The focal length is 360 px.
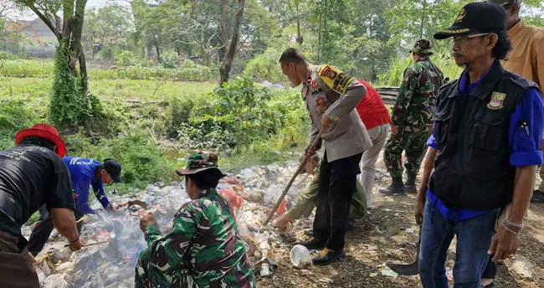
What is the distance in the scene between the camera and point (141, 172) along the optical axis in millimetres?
5875

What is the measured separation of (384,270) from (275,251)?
938 mm

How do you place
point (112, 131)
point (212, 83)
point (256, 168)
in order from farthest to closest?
point (212, 83) → point (112, 131) → point (256, 168)

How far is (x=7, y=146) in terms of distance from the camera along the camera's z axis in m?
6.59

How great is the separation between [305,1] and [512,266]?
10968 mm

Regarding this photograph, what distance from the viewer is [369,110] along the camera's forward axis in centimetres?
361

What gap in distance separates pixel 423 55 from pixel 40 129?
3725mm

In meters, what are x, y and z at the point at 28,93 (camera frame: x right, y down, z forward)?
(-7.82, -1.63, 11.54)

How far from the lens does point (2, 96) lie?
10.0 m

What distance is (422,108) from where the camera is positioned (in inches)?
160

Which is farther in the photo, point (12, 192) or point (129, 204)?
point (129, 204)

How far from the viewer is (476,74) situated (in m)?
1.62

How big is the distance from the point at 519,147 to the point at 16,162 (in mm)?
2396

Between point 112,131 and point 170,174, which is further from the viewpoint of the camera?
point 112,131

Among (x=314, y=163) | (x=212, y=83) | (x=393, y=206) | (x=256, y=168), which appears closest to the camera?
(x=314, y=163)

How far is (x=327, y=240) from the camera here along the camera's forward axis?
9.75 ft

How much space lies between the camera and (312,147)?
10.3 feet

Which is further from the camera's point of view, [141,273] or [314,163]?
[314,163]

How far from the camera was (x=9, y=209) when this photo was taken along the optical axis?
1783 millimetres

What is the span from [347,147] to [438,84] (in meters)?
1.99

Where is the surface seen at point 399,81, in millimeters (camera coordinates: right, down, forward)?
(3017, -1474, 8484)

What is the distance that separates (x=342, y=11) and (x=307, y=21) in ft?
11.3

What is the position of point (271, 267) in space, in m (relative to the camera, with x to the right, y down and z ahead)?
(0.00, 1.01, 2.95)
